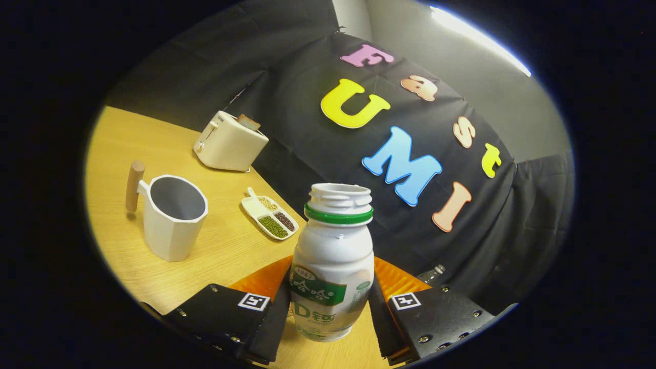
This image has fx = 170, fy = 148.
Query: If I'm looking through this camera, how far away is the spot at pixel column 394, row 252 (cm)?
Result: Depth: 72.8 centimetres.
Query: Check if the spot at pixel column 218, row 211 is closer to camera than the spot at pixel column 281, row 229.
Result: Yes.
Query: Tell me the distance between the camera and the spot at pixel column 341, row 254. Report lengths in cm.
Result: Roughly 8.4 centimetres from the viewpoint.
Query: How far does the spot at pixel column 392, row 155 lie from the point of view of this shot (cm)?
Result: About 72.7 centimetres.
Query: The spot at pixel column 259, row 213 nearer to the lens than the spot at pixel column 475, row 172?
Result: Yes.
